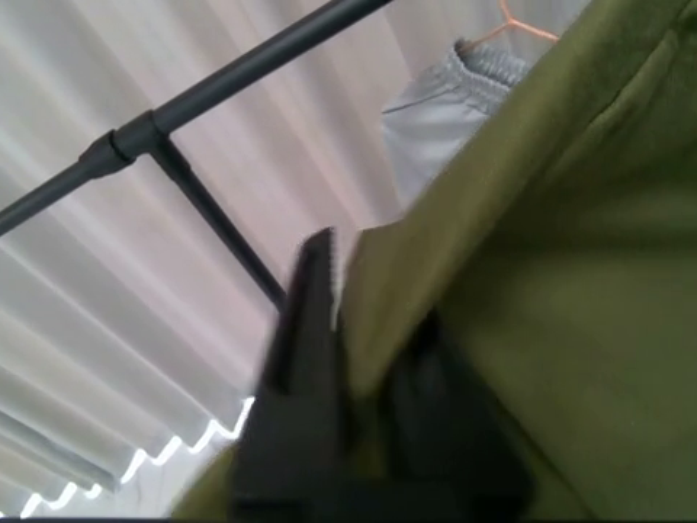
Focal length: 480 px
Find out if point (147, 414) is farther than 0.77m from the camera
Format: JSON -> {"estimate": true}
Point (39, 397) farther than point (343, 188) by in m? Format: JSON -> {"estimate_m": 0.22}
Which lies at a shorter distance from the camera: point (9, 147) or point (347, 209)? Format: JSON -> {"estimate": "point (9, 147)"}
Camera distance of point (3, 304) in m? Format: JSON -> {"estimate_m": 1.19}
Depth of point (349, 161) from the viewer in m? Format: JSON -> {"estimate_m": 1.17}
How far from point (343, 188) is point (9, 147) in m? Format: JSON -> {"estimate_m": 0.76}
